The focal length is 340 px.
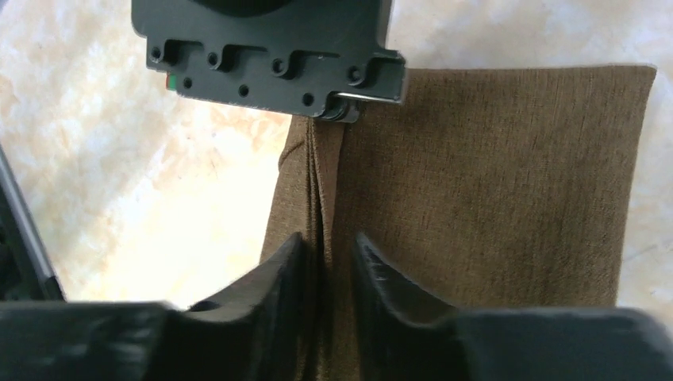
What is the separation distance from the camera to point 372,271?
98 mm

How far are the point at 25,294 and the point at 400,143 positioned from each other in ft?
1.019

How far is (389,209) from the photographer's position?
0.581ft

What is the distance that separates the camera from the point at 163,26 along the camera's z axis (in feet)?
0.316

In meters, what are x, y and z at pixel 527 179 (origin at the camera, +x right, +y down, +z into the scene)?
(0.086, -0.006, 0.154)

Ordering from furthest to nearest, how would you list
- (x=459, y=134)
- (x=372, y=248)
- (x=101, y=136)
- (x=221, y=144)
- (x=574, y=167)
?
(x=101, y=136), (x=221, y=144), (x=459, y=134), (x=574, y=167), (x=372, y=248)

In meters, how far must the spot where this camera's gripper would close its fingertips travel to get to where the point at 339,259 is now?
0.035

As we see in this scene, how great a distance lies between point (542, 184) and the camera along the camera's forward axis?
0.151 m

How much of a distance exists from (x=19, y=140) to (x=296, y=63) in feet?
1.201

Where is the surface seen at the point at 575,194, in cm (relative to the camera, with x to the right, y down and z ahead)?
(10.2, 0.1, 14.6)

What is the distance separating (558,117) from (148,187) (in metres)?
0.258

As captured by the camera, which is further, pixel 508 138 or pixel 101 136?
pixel 101 136

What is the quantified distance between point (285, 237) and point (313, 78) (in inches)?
4.55

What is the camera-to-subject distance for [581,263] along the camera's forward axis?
14.2cm

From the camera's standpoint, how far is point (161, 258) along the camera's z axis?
0.770 feet

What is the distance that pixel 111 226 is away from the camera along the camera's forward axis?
25.7cm

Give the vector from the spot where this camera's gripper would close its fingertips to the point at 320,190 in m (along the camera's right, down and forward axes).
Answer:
(-0.004, -0.022, 0.021)

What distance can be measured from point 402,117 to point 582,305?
116 mm

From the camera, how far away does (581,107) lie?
149 mm

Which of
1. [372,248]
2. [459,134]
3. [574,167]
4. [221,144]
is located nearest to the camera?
[372,248]

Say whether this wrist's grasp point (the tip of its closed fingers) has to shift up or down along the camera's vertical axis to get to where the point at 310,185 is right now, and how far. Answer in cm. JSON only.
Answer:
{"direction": "up", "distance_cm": 2.4}

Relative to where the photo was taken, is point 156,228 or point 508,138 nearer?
point 508,138

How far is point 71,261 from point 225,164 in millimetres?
159

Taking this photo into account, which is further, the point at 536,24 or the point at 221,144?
the point at 221,144

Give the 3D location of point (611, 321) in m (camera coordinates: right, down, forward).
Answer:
(0.027, 0.013, 0.033)

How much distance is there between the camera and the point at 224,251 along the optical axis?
0.711 feet

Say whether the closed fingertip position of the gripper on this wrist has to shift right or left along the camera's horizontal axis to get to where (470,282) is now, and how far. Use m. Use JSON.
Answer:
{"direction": "right", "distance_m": 0.066}
